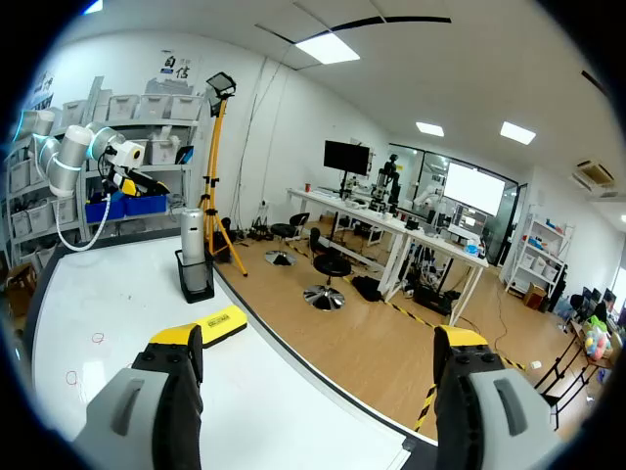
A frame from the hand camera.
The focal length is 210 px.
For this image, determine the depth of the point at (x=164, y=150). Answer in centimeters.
132.8 centimeters
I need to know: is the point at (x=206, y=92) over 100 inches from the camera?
Nope
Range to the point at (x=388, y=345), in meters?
1.355 meters
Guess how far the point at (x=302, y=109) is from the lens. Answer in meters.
2.872 meters
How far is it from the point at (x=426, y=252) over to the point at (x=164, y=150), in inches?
129.8 inches
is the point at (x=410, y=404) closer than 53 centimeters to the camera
Nope
